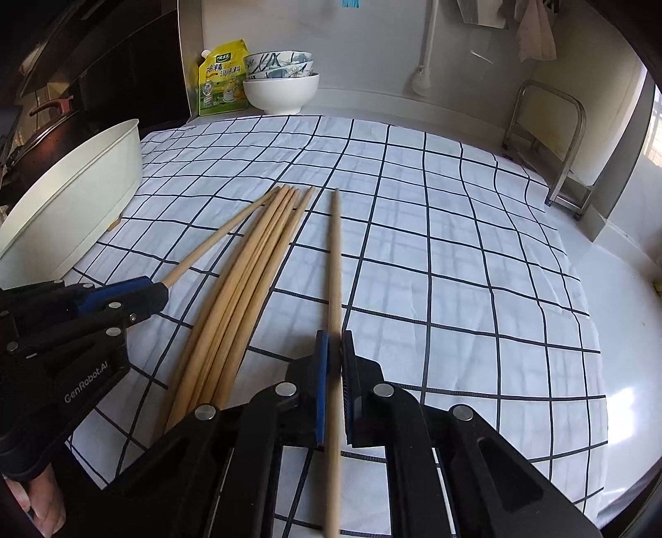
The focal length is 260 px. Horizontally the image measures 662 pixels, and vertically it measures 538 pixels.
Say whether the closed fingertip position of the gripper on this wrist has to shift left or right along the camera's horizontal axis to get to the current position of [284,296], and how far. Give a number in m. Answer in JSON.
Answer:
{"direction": "left", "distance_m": 0.029}

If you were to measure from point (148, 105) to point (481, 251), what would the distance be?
72.2 centimetres

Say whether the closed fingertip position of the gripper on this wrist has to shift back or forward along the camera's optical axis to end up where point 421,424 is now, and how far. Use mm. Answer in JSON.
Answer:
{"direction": "back", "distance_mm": 69}

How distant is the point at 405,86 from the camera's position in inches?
14.30

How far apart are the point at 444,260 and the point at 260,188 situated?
16.8cm

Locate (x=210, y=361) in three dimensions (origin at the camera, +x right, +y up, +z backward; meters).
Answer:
(-0.063, -0.041, -0.116)

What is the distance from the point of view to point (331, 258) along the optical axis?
0.540ft

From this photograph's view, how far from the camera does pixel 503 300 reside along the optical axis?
147mm

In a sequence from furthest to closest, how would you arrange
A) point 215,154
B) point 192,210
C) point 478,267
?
point 215,154 > point 192,210 > point 478,267

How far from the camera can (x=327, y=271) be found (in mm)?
159

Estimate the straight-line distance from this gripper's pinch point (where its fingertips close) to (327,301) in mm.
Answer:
31

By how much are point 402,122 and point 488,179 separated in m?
0.219

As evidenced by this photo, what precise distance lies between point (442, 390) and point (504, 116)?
524 mm

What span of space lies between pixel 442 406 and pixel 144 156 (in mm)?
501

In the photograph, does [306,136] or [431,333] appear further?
[306,136]

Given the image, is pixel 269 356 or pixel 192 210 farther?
pixel 192 210

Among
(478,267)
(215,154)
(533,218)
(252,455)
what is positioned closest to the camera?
(252,455)

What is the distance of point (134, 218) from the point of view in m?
0.195

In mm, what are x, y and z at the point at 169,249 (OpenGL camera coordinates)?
(-126, 25, -166)

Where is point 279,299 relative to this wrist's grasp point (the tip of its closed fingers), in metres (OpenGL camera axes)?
(-0.032, 0.026, -0.016)

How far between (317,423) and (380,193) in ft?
0.656

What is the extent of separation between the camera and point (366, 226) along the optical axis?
18.8 cm

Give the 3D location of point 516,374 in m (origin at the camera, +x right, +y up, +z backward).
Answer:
(0.110, -0.055, -0.115)

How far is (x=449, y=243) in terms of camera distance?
0.180 m

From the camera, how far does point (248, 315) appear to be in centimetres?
13.4

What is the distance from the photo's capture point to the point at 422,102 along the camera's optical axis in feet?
1.235

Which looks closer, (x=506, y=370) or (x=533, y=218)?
(x=506, y=370)
